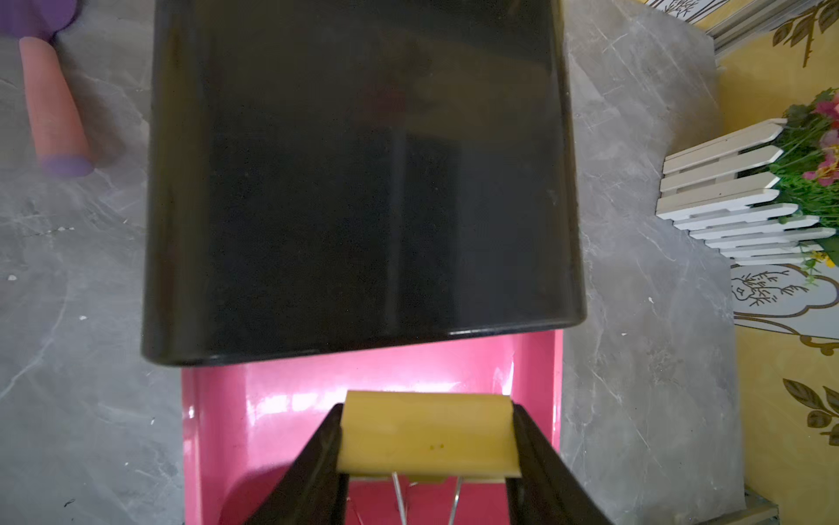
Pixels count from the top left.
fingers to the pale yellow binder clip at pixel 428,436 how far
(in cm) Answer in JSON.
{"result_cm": 2.3}
